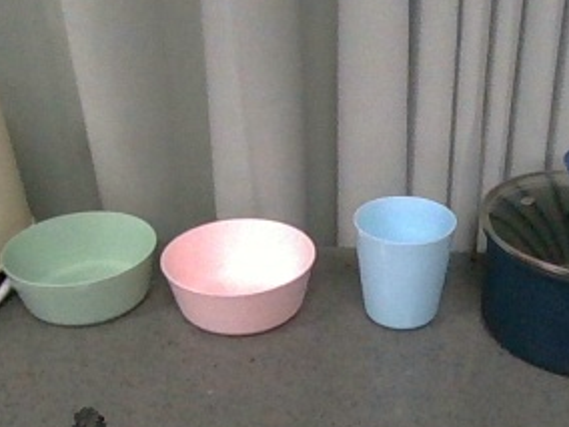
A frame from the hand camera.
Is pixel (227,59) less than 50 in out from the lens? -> yes
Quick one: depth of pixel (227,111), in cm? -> It's 66.5 cm away.
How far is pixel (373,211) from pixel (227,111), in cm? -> Best guess: 14.7 cm.
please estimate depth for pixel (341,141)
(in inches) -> Close to 26.7 in.
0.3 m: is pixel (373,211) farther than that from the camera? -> yes
